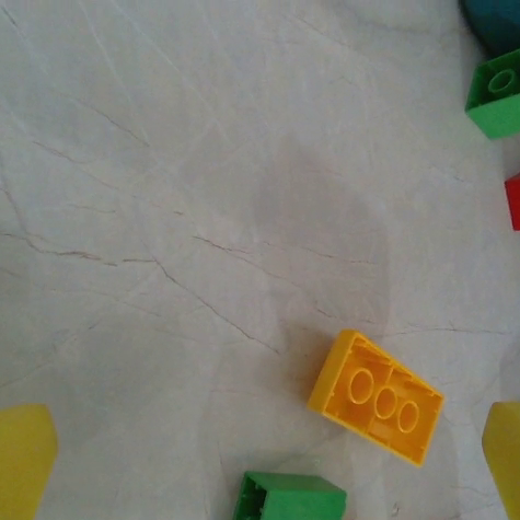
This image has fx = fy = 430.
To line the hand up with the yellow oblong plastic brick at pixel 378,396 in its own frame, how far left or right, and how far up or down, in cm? The gripper should go 4 centimetres to the right and 5 centimetres down.
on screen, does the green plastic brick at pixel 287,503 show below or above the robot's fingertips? The green plastic brick at pixel 287,503 appears below the robot's fingertips in the picture.
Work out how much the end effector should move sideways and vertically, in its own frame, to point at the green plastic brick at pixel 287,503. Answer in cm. To center the green plastic brick at pixel 287,503 on the tool axis, the gripper moves 1 centimetre to the right and 6 centimetres down.
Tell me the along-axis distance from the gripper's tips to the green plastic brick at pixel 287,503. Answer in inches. About 1 inch.
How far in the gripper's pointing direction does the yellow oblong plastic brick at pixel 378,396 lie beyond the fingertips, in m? 0.06 metres in the pointing direction.
